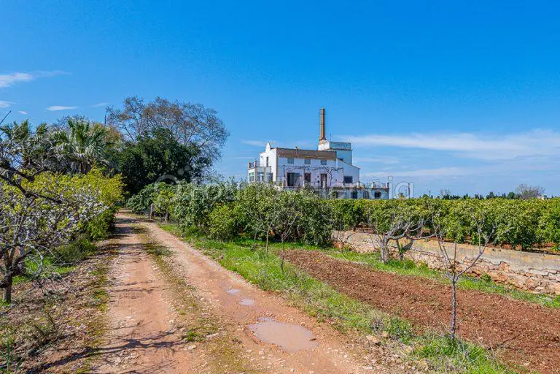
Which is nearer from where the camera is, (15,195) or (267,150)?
(15,195)

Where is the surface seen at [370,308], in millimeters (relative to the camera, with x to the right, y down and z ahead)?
(1875, 2528, 7051)

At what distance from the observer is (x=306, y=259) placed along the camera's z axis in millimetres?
12781

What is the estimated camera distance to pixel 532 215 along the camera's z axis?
1081 cm

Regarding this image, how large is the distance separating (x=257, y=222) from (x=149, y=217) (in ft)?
53.5

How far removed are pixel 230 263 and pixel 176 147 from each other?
982 inches

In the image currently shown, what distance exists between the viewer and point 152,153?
3244cm

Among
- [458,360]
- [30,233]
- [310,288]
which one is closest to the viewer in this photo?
[458,360]

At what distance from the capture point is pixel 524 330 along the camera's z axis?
6176mm

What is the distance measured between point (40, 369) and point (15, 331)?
1.89 metres

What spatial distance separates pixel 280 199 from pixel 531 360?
12.0m

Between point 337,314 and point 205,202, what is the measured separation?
12.0 m

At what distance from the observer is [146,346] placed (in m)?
5.28

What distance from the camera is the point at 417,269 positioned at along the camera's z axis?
1206 cm

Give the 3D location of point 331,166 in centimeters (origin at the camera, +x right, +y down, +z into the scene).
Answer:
(756, -295, 4978)

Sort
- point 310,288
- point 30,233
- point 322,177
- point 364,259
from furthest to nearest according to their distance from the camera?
point 322,177
point 364,259
point 310,288
point 30,233

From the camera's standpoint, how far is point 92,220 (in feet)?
47.0

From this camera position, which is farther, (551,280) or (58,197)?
(551,280)

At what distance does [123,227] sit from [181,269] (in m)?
13.2

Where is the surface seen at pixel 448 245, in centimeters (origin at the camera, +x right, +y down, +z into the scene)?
(589, 203, 1188)

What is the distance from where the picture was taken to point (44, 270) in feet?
20.9

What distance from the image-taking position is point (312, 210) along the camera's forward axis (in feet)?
55.9

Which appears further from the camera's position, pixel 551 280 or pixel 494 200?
pixel 494 200
